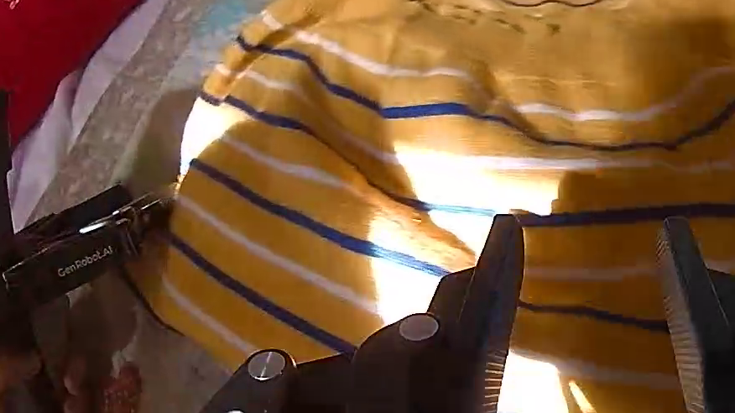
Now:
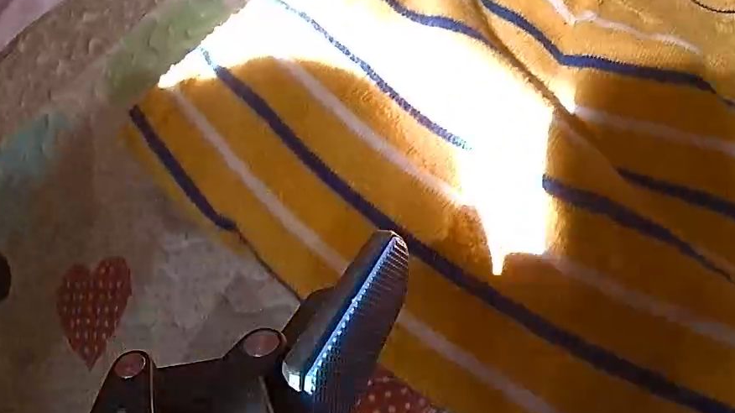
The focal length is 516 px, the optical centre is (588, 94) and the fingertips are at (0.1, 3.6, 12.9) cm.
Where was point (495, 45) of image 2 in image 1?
[314, 125]
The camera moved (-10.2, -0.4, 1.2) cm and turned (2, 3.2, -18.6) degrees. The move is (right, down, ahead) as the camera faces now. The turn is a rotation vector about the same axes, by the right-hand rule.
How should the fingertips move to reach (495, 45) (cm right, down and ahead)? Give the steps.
Same point in image 1: (314, 125)
Lens distortion: too large to triangulate
Estimated depth: about 19.8 cm
Right of the camera = (x - centre x) * depth / focal length = (495 - 588) * 19.8 / 516 = -3.6 cm
Down from the camera = (y - centre y) * depth / focal length = (45 - 94) * 19.8 / 516 = -1.9 cm
From the fingertips = (right, down, depth) - fingertips = (-3.6, -1.9, 19.8) - (0.1, 3.6, 12.9) = (-3.7, -5.5, 6.9) cm
Between the fingers? no
